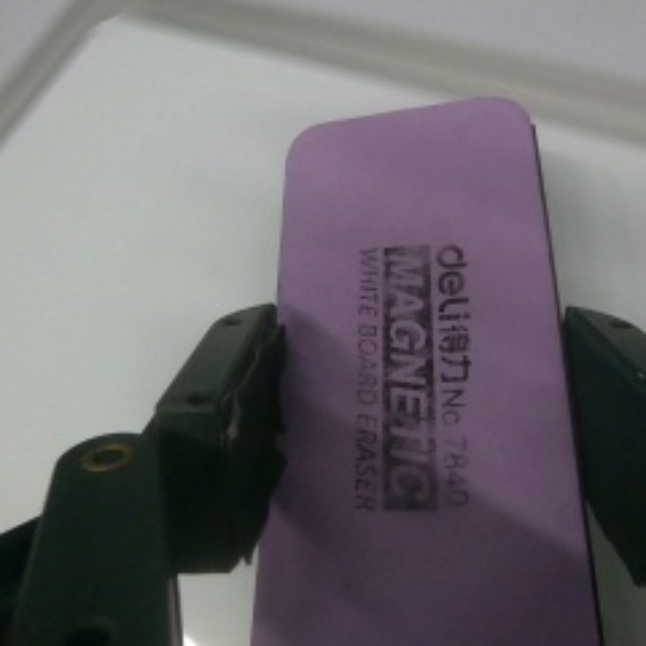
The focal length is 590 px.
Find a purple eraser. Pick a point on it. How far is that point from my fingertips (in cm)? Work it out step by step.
Where the fingertips would meet: pixel (406, 356), depth ≈ 11.2 cm
Purple eraser: pixel (426, 536), depth ≈ 7.7 cm
Forward = object depth - fingertip depth = 7.7 - 11.2 = -3.5 cm
Right of the fingertips ≈ 0.0 cm
Down from the fingertips ≈ 2.2 cm
Straight-line distance = √(forward² + right² + down²) = √((-3.5)² + 0.0² + 2.2²) = 4.1 cm
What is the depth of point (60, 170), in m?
0.179
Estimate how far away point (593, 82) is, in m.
0.145
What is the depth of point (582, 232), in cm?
13.1
